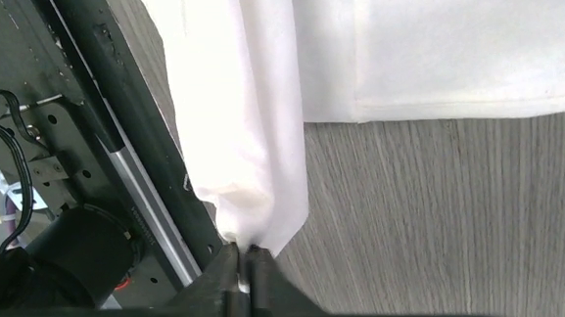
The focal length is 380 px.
**fingertips to the cloth at pixel <247, 130> under 12 centimeters?**
Yes

